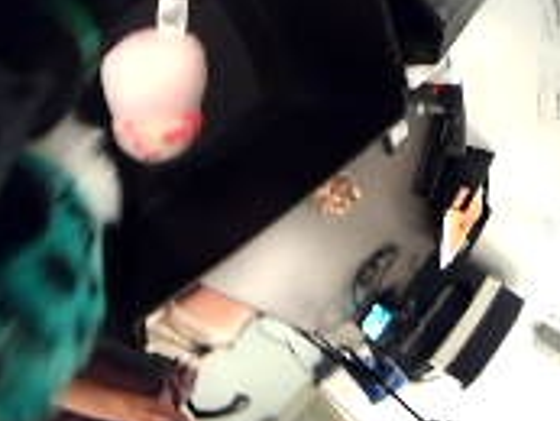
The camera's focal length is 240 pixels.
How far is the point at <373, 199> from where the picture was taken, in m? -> about 0.537 meters
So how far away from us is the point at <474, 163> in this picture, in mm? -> about 575 millimeters
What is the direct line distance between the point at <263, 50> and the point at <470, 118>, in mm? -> about 643 millimeters
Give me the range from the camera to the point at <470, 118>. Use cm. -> about 54.9 centimeters
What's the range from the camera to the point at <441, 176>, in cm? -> about 63.4 centimeters
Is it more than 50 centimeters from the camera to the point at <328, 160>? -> no
